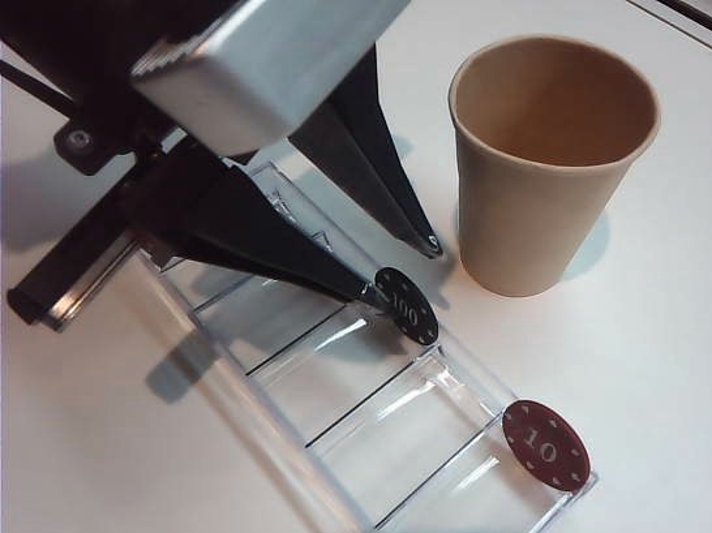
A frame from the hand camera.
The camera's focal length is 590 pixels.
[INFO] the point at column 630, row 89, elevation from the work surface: 3.4 in
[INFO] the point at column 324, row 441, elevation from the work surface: 0.0 in
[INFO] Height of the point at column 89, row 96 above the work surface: 4.7 in
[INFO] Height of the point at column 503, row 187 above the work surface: 3.0 in
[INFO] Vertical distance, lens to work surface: 9.3 in
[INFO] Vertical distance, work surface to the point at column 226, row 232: 3.7 in
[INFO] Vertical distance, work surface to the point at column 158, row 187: 4.4 in
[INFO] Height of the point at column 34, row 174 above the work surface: 0.0 in
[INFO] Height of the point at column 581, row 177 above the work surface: 3.5 in
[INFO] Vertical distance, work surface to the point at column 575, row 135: 2.2 in
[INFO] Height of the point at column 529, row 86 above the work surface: 2.9 in
